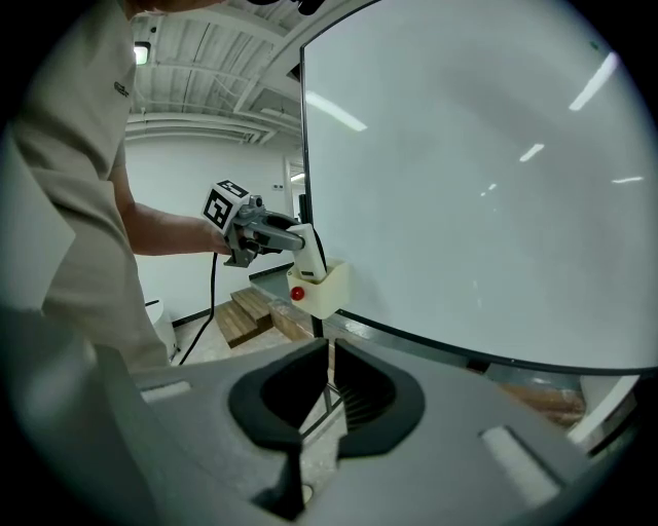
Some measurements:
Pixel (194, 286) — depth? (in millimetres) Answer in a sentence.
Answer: Seen from the camera, pixel (194, 286) lies at a depth of 1718 millimetres.
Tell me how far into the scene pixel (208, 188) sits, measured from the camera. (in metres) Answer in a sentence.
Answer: Measured from the camera, pixel (208, 188) is 1.707 metres away.
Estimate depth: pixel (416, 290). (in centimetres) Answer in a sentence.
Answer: Relative to the camera, pixel (416, 290) sits at a depth of 26.8 centimetres.
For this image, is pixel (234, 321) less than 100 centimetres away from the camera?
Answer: no
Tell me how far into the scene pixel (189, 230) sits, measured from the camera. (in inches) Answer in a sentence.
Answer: Pixel (189, 230) lies at roughly 9.2 inches from the camera.
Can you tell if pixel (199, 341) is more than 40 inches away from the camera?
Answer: yes
